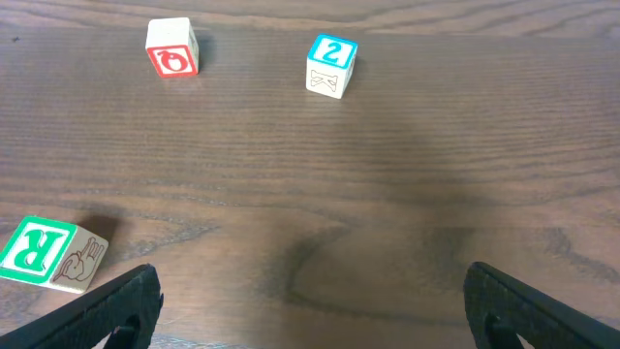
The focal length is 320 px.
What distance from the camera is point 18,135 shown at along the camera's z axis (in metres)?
0.22

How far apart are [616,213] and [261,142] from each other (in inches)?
9.27

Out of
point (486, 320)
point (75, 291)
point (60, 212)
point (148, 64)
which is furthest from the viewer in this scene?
point (148, 64)

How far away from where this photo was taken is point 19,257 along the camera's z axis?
150 mm

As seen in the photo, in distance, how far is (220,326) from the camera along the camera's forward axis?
164 millimetres

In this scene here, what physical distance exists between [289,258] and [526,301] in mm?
129

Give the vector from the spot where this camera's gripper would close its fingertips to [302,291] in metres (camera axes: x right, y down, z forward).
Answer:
(-0.002, 0.030, 0.078)

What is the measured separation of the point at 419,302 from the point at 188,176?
6.26 inches

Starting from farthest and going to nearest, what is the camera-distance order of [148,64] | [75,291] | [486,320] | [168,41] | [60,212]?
1. [148,64]
2. [168,41]
3. [60,212]
4. [75,291]
5. [486,320]

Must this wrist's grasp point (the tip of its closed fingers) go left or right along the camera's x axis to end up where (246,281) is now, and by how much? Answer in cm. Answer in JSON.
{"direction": "left", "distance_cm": 3.3}

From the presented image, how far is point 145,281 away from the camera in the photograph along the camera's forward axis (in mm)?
91

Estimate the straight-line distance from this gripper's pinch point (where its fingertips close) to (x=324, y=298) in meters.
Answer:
0.08

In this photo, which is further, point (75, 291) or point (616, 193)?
point (616, 193)

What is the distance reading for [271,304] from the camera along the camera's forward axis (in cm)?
16.9

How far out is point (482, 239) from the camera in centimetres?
19.0

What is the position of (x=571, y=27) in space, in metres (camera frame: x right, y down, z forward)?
(0.244, -0.134, 0.288)

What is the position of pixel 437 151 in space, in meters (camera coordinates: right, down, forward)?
(0.091, -0.015, 0.219)

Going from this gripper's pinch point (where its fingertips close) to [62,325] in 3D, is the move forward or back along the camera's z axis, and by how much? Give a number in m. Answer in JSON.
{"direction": "back", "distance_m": 0.031}

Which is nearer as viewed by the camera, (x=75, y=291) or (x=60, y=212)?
(x=75, y=291)

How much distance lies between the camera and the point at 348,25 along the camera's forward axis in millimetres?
281

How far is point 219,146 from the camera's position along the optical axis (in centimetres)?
21.7

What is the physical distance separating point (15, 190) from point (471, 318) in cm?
25.8

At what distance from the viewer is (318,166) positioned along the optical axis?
0.21 m

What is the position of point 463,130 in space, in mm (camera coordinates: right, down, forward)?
(114, -31, 229)

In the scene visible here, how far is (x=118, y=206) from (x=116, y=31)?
0.559 ft

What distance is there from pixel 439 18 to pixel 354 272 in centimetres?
24.8
